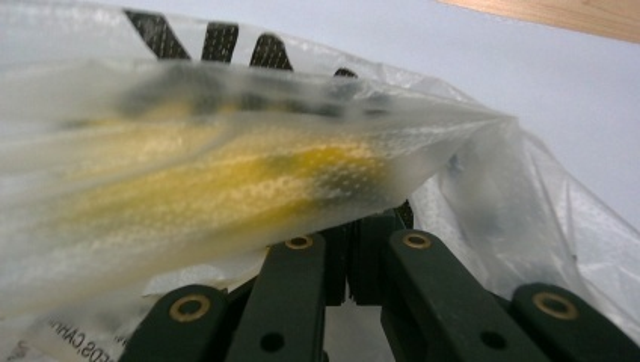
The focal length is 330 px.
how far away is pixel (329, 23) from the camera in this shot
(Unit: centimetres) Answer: I'd say 14.7cm.
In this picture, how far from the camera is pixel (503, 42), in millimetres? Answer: The depth is 136mm.
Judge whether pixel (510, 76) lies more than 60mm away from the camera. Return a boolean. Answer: True
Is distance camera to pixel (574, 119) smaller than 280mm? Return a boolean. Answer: True
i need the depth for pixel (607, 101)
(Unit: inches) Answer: I'd estimate 4.8in.
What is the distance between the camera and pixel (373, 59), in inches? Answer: 5.2in, roughly.
